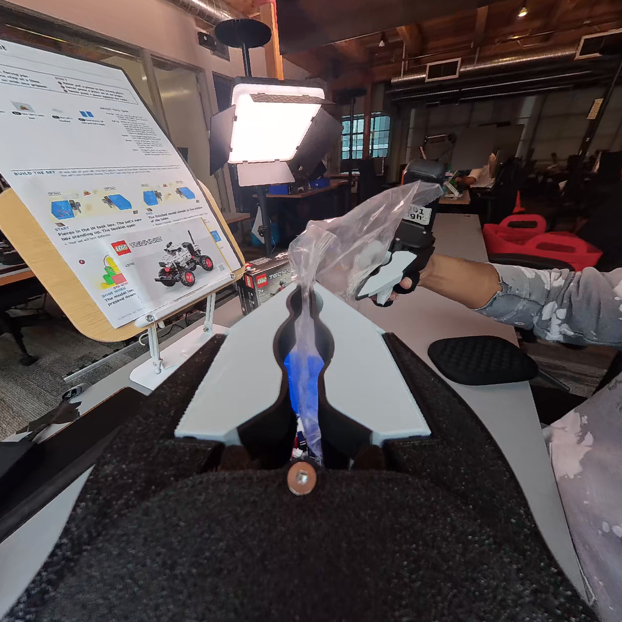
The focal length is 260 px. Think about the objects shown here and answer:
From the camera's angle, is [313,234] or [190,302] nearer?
[313,234]

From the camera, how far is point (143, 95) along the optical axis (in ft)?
11.55

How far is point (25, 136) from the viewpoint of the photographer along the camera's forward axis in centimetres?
35.8

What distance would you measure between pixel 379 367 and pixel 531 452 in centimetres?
44.6

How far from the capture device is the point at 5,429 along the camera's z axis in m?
1.25

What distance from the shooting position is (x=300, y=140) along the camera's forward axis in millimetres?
745

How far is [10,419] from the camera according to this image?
4.275 feet

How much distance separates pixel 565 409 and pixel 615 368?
15.40 inches

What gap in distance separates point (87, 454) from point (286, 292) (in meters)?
0.48

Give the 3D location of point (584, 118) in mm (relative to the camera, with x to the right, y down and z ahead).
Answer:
(4665, -3284, 4450)

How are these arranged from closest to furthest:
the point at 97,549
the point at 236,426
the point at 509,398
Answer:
the point at 97,549 → the point at 236,426 → the point at 509,398

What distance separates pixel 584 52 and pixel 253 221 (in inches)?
236.74

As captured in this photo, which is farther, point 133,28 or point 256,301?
point 133,28

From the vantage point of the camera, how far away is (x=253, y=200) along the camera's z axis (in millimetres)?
3524

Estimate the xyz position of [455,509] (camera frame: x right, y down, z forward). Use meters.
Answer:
(0.026, 0.036, 0.048)

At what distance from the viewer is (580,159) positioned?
3.46m

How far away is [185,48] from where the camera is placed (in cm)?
375.1

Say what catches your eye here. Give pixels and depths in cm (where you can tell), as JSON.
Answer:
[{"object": "clear plastic bag", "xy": [353, 228]}, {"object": "lego box", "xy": [265, 282], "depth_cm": 65.1}, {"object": "white stand", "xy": [155, 349], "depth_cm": 50.5}]
